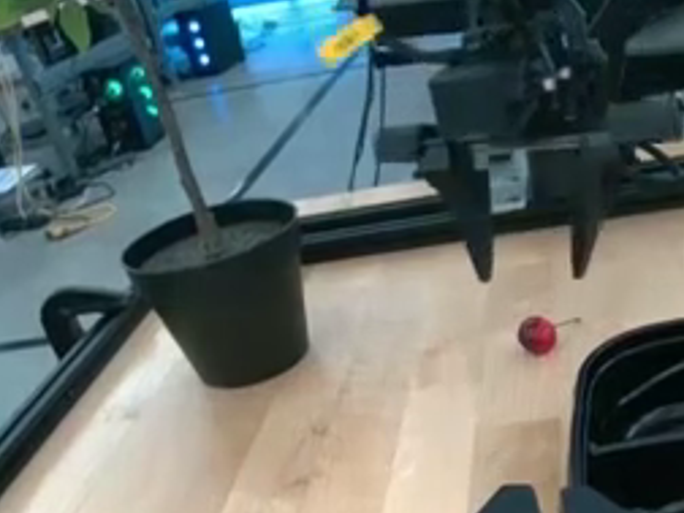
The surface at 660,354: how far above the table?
Approx. 3.9 centimetres

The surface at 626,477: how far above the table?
Approx. 2.4 centimetres

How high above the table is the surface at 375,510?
Approx. 0.0 centimetres

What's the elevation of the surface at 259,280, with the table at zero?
Approx. 7.3 centimetres

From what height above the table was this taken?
Approx. 28.2 centimetres

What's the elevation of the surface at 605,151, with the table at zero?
Approx. 12.7 centimetres

